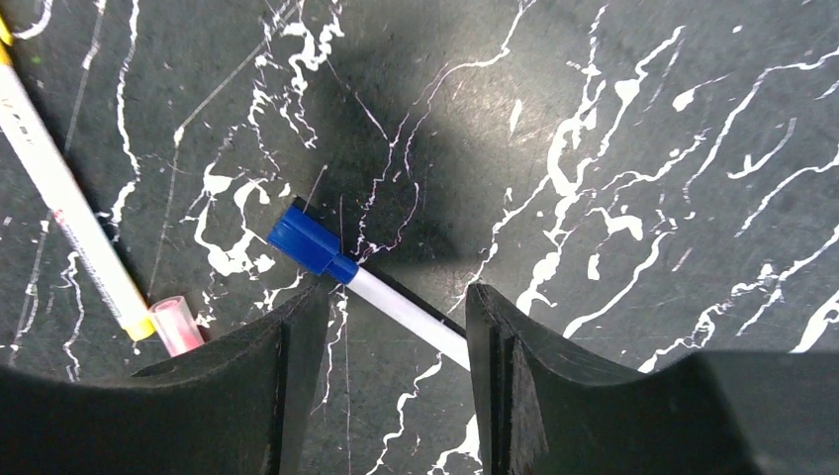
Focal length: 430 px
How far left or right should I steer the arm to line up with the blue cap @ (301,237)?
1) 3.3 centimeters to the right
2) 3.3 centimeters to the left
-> 2
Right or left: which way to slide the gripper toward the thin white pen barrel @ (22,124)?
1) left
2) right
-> 1
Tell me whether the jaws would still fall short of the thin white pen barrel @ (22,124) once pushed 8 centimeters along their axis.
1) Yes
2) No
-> 2
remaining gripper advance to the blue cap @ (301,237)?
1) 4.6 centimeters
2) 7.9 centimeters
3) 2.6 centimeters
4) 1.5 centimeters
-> 4
